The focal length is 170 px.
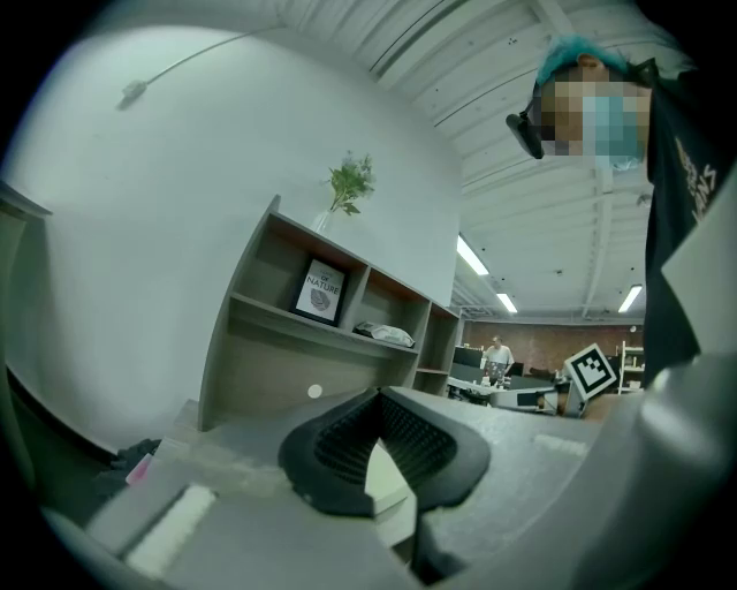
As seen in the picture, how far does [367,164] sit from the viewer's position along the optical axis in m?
0.422

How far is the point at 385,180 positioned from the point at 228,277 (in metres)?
0.782

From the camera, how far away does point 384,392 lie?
10.0 centimetres

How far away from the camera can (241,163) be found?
1.312 feet

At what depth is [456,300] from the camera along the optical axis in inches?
160.89

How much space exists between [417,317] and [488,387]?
235.3cm

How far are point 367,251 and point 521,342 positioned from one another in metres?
5.487

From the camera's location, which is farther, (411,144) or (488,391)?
(488,391)

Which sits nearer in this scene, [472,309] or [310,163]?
[310,163]

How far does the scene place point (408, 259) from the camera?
0.808 metres

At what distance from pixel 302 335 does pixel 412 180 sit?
3.241 ft

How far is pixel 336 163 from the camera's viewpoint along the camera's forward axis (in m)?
0.601

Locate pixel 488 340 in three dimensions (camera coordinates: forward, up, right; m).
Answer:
(4.639, -1.227, 3.498)

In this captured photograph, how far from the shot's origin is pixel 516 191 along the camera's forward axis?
4.567 ft

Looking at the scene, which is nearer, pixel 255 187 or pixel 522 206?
pixel 255 187

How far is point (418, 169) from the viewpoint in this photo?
0.913 meters

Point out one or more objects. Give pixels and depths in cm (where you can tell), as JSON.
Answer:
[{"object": "shelf", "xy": [335, 335]}, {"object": "person", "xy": [498, 355]}, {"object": "flat bag", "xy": [384, 335], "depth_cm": 56.3}, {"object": "plant", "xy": [349, 186], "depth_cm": 46.2}]

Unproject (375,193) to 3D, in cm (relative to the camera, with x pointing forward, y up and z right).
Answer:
(71.4, 48.8, 1.1)
